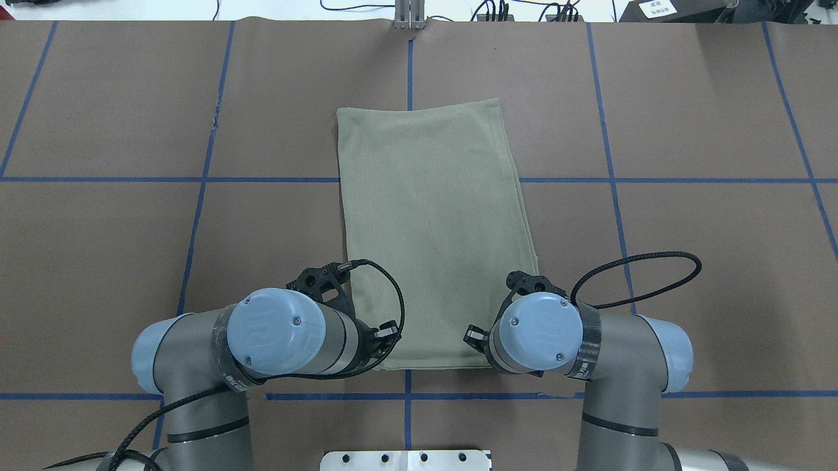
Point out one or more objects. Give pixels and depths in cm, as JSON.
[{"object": "aluminium frame post", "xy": [409, 14], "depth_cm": 99.1}]
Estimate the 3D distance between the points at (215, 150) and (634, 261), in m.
0.839
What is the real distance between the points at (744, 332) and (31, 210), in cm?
131.5
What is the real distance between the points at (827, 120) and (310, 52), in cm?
110.8
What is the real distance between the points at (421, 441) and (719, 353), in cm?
53.2
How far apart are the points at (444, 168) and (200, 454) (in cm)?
63.2
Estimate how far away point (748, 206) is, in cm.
88.8
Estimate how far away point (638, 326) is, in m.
0.477
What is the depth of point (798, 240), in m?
0.860
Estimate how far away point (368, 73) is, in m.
0.985
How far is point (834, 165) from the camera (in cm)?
92.7
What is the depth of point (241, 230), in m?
0.857
